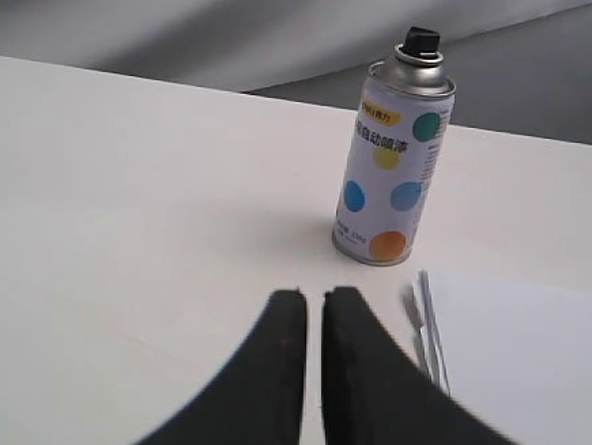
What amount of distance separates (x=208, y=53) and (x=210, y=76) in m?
0.034

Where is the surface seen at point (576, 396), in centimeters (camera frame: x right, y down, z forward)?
(16.1, 9.9, 38.9)

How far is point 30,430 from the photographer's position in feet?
1.068

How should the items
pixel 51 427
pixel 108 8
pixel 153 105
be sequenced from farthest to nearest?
1. pixel 108 8
2. pixel 153 105
3. pixel 51 427

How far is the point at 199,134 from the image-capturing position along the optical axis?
0.605m

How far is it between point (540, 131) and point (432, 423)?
3.369ft

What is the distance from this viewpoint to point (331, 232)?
1.644ft

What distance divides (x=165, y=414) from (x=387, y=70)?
0.241 metres

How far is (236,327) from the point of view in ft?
1.314

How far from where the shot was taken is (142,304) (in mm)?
408

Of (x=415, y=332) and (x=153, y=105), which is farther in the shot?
(x=153, y=105)

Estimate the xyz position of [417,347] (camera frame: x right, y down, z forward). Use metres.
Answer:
(0.073, 0.075, 0.405)

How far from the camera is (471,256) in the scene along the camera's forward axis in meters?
0.501

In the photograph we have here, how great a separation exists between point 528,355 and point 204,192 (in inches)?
10.32

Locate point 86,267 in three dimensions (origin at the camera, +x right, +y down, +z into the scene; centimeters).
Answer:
(-13.2, 2.8, 42.9)

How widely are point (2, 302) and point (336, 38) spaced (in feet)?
2.117

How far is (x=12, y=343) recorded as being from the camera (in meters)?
0.369

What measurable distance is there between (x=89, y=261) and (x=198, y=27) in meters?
0.547

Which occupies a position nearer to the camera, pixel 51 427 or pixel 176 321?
pixel 51 427

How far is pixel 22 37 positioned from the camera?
896 millimetres

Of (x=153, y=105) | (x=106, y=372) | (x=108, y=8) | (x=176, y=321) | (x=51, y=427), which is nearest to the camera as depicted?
(x=51, y=427)

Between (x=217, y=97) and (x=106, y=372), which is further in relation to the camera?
(x=217, y=97)

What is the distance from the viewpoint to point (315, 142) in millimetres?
625
